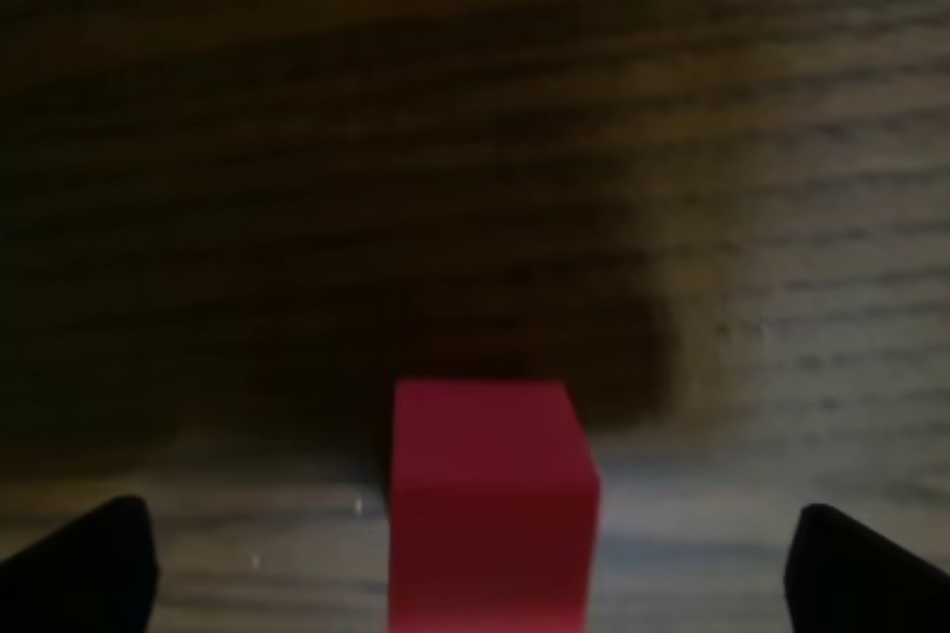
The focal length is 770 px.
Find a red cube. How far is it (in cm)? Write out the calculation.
Location: (494, 474)
Edge pixels: (390, 513), (595, 517)
Span in pixels = √((595 - 390)² + (517 - 513)²) = 205 px
Actual span ≈ 2.4 cm
Distance from the camera = focal length × actual span / span in pixels = 770 × 2.4 / 205 = 9.0 cm
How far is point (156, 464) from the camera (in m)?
0.12
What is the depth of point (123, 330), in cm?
11.4
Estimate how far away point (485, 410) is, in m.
0.11
